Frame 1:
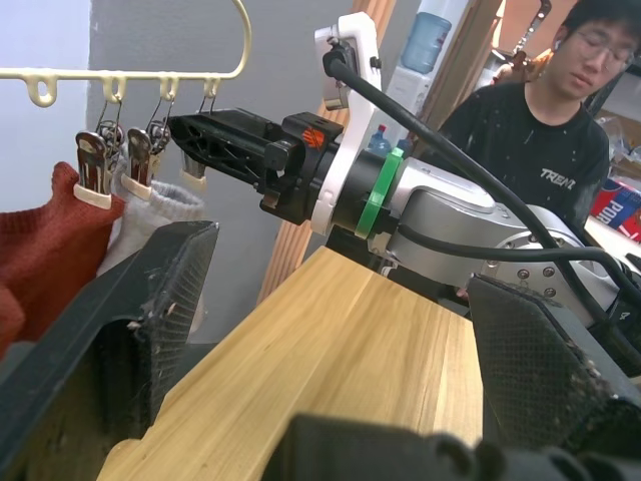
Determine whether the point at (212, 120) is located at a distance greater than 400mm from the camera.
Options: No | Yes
No
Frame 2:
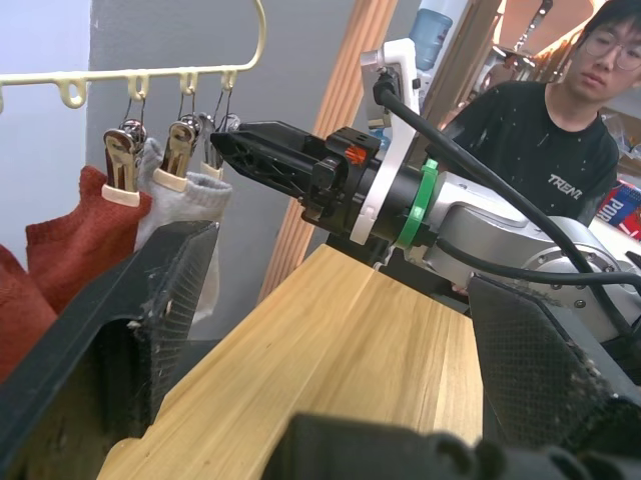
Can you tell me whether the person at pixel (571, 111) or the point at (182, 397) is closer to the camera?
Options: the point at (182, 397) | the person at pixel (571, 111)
the point at (182, 397)
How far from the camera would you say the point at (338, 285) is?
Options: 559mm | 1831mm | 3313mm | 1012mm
559mm
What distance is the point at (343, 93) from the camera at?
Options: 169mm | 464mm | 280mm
464mm
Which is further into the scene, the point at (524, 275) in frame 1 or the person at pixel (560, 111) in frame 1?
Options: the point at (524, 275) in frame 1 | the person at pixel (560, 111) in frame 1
the person at pixel (560, 111) in frame 1
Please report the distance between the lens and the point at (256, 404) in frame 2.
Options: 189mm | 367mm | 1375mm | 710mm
367mm
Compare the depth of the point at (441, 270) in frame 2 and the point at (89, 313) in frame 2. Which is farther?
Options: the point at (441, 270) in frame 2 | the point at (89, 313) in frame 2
the point at (441, 270) in frame 2
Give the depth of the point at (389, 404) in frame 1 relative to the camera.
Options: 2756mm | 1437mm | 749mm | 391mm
391mm
